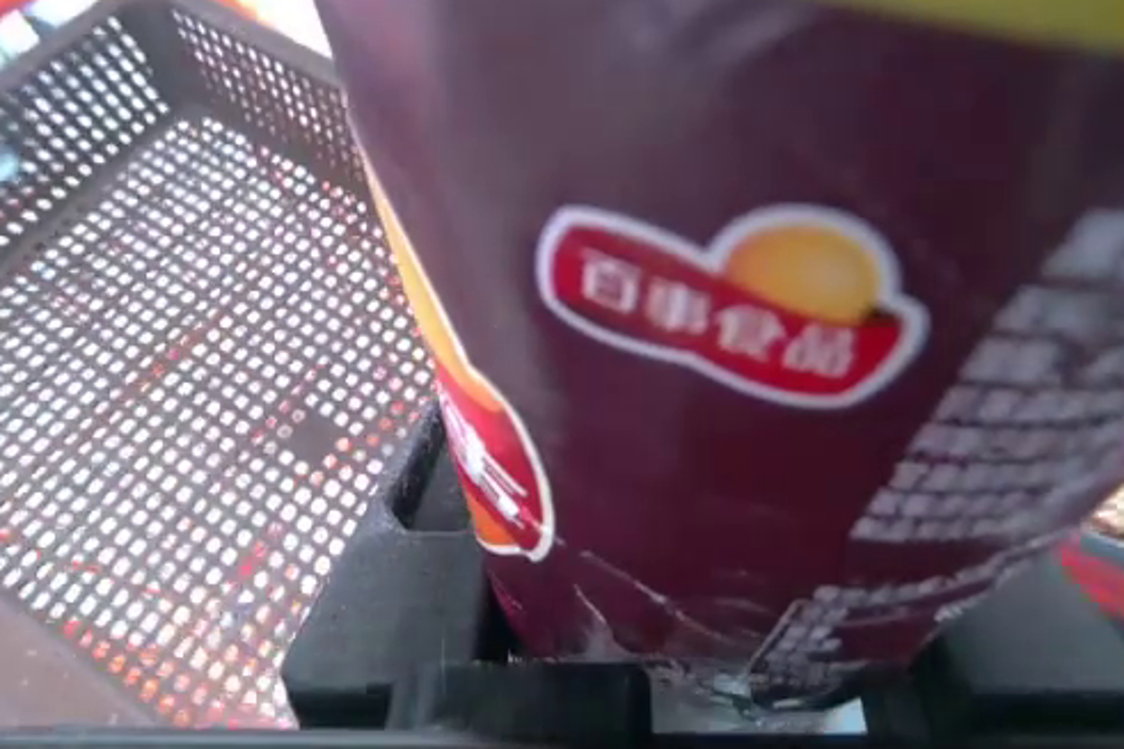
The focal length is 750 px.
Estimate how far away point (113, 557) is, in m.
0.380
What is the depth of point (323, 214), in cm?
46.2
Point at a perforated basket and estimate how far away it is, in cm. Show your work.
Pixel: (154, 369)
Edge pixels: (9, 600), (261, 28)
Span in the image = sqrt((261 - 9)**2 + (600 - 28)**2) = 625 px
Real span ~ 34.1 cm
Distance = focal length * real span / span in the image = 750 * 34.1 / 625 = 40.9 cm
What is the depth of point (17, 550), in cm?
37.6
